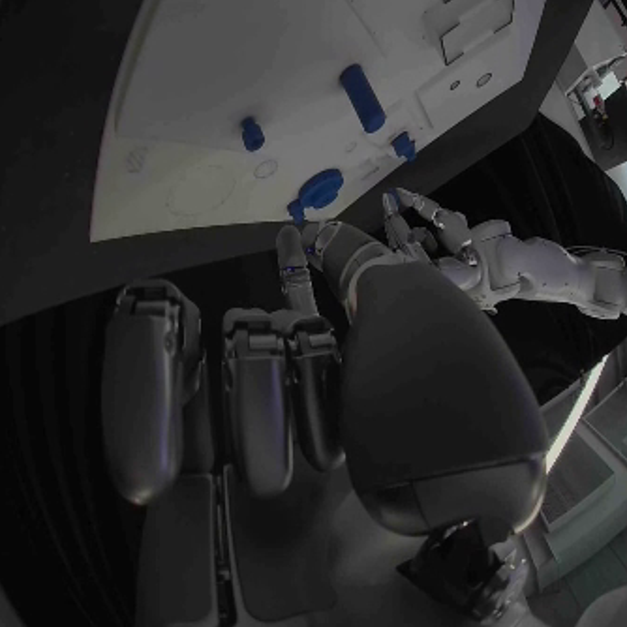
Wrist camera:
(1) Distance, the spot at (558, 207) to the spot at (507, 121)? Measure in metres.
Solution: About 1.095 metres, straight-line.
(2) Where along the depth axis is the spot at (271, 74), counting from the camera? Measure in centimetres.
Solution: 11.7 centimetres from the camera.
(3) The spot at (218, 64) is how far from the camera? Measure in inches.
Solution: About 3.8 inches.
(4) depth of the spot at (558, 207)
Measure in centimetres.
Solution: The spot at (558, 207) sits about 92.4 centimetres away.
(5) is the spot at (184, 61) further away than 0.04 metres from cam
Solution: yes
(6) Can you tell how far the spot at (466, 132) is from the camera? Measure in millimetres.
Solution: It's about 351 millimetres away.
